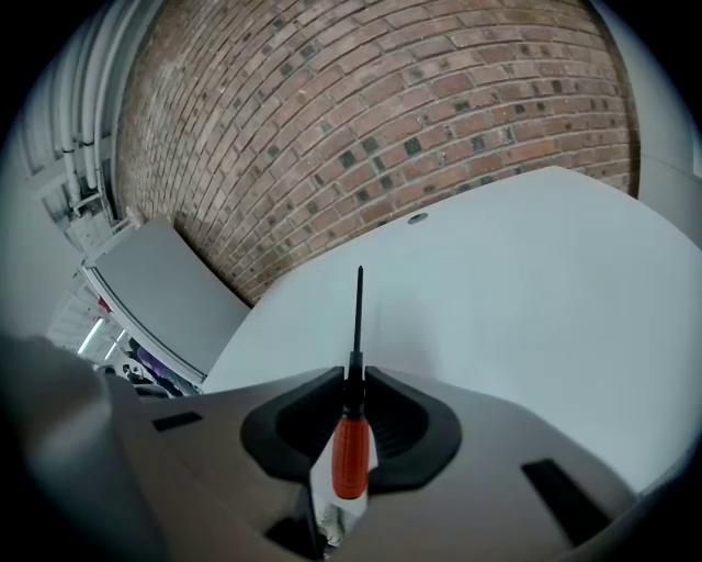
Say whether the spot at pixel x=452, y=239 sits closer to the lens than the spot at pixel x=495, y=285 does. No.
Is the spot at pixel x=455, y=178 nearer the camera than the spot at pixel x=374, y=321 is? No.
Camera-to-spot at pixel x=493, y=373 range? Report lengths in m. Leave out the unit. 0.116
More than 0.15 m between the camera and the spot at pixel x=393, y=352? Yes.
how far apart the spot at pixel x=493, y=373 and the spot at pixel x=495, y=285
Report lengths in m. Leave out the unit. 0.112
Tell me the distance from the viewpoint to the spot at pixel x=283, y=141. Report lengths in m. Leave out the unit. 0.401
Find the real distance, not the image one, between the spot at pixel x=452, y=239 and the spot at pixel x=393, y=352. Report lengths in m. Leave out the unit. 0.238
